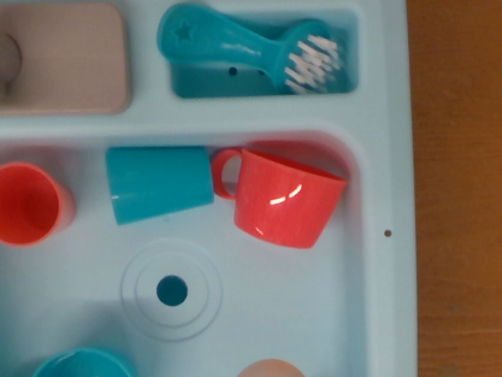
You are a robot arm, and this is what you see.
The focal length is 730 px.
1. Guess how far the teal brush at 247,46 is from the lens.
~36.2 centimetres
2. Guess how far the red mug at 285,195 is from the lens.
~37.2 centimetres
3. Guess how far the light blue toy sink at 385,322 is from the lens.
~36.6 centimetres
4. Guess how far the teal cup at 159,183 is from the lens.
~38.5 centimetres
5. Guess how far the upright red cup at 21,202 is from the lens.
~40.8 centimetres
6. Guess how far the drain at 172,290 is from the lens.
~42.4 centimetres
